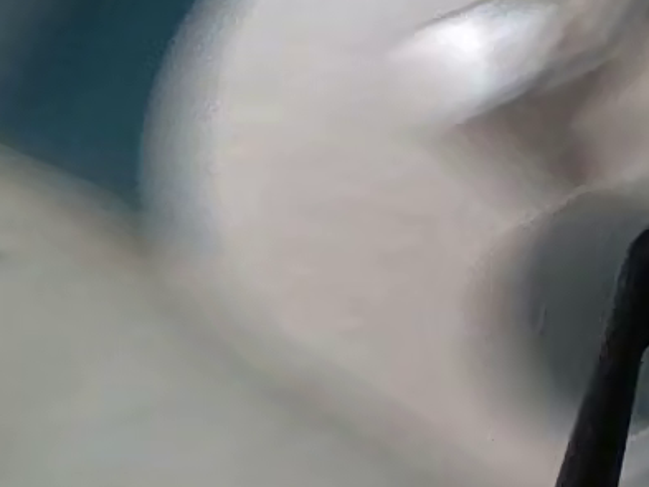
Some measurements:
Query: From this vantage point, how far off is the surface at x=73, y=218? Measure in centimeters.
Result: 191 cm.
Query: Tell which is farther away: the surface at x=189, y=378 or the surface at x=438, y=5.
Result: The surface at x=189, y=378.
Query: How much distance separates the camera from the surface at x=331, y=89? Measure in centimeters.
Result: 59 cm.
Query: What is the distance between the camera and the surface at x=106, y=56? Measure in centimeters.
Result: 121 cm.
Query: Find the distance between the surface at x=23, y=454 and the camera. Measure in centimeters.
Result: 182 cm.
